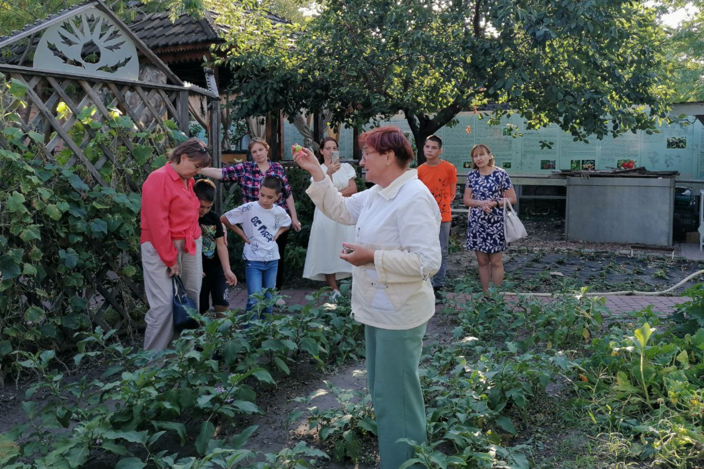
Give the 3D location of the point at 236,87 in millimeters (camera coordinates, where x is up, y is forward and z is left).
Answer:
(2039, 9562, 1600)

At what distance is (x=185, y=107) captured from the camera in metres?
6.47

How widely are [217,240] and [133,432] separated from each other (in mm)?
2563

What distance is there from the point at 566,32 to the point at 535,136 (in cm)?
838

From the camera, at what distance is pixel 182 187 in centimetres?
493

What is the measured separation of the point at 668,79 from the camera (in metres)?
9.70

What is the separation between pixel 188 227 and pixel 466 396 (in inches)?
94.4

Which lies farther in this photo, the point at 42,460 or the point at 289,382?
the point at 289,382

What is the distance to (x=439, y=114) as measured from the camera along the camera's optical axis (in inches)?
377

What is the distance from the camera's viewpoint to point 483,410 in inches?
143

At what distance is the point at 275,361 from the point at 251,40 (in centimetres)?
627

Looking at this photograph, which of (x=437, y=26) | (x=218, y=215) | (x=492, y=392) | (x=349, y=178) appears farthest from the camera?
(x=437, y=26)

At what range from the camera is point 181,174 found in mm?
4891

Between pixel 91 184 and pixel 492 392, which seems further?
pixel 91 184

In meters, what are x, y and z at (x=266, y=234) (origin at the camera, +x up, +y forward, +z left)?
(0.00, 5.89, 0.73)

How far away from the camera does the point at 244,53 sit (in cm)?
919

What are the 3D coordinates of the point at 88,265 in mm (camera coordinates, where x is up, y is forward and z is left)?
(-239, 5242, 2007)

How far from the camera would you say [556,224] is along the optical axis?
14.4 m

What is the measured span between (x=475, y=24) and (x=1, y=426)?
660 centimetres

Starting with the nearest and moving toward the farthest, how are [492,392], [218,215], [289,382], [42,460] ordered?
[42,460]
[492,392]
[289,382]
[218,215]

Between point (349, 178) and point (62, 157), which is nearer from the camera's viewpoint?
point (62, 157)

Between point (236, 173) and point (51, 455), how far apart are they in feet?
12.8

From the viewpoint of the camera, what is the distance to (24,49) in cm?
1416
